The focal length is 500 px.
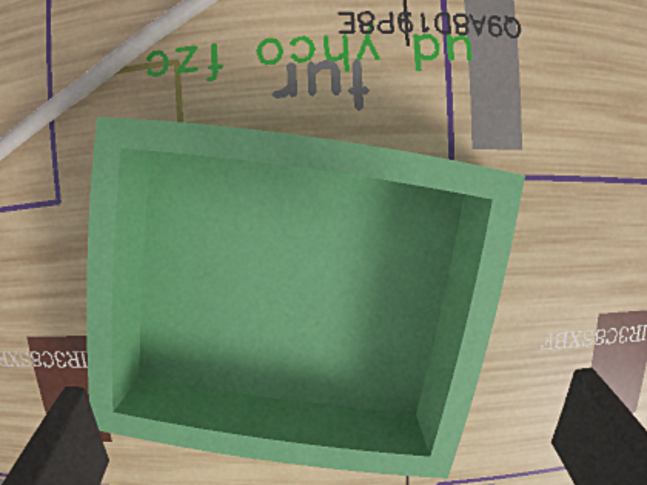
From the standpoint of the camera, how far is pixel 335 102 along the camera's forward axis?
0.465 feet

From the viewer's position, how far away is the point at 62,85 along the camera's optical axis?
0.139m

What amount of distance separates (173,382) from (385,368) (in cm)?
6.9

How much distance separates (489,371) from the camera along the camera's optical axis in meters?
0.157

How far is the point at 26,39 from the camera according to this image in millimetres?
136

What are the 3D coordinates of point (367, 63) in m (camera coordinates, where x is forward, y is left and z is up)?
(0.140, -0.013, 0.052)

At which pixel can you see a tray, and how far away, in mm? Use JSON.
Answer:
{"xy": [290, 294], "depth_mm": 149}

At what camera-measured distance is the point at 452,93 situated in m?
0.141

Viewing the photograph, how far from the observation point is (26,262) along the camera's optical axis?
5.87 inches

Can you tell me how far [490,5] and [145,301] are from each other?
0.140 metres

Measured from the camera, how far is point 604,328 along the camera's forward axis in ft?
0.510

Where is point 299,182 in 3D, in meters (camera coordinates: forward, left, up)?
(0.143, 0.007, 0.017)

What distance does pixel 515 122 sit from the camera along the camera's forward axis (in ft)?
0.469
